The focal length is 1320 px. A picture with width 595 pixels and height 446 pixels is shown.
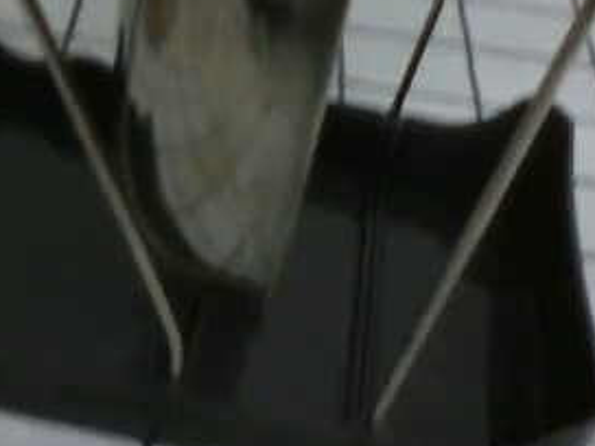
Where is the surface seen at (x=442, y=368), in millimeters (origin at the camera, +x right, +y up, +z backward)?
(38, -39, -357)

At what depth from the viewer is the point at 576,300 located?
348 mm

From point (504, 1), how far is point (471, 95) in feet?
0.25

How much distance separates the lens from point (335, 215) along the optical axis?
40.4 cm

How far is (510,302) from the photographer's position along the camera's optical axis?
1.241 feet

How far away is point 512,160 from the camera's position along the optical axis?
26.5cm

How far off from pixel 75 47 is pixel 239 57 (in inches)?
9.41

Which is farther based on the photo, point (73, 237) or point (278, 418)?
point (73, 237)

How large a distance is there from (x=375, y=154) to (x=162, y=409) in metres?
0.14

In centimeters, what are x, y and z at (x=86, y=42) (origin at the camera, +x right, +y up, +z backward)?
(-7.4, 6.3, -45.8)

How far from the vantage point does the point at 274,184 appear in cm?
24.3

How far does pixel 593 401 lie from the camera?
32.1cm

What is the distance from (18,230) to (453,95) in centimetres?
17.4

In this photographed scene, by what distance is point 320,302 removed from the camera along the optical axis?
14.62 inches

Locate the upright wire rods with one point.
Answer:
(523, 147)

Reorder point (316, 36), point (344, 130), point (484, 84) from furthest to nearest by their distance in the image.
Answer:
point (484, 84) > point (344, 130) > point (316, 36)

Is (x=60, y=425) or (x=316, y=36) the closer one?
(x=316, y=36)

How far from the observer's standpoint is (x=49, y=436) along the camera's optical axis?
1.038 feet
